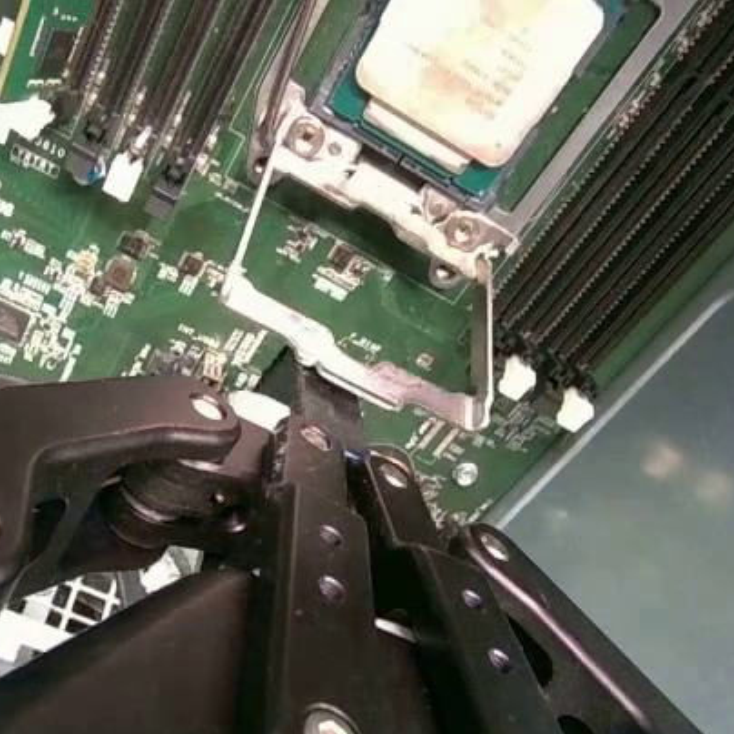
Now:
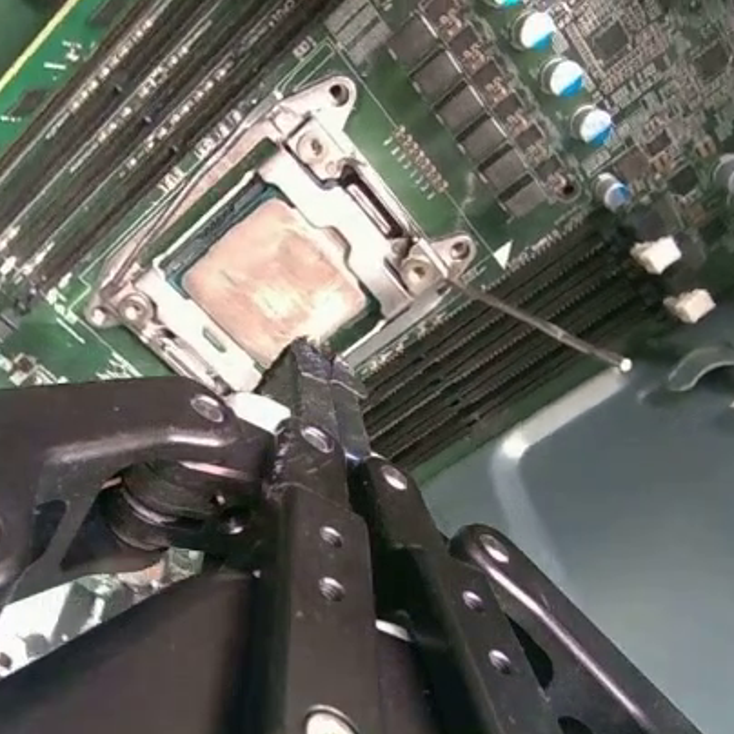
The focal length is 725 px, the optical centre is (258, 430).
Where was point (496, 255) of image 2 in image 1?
out of view
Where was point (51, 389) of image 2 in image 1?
on the gripper
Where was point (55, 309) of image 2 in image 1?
[210, 181]
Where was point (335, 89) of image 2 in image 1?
out of view
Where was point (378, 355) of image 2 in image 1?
[627, 104]
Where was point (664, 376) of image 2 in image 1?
out of view
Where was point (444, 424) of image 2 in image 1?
out of view
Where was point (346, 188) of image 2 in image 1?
out of view
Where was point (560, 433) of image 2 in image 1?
out of view
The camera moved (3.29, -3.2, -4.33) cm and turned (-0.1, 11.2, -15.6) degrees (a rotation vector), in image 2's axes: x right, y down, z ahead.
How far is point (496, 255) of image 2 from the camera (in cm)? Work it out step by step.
Same point in image 1: out of view, so can't triangulate
Estimated depth ≈ 20.9 cm
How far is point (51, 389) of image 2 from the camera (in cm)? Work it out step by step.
Same point in image 1: it moves with the camera, so can't triangulate
Estimated depth ≈ 9.7 cm
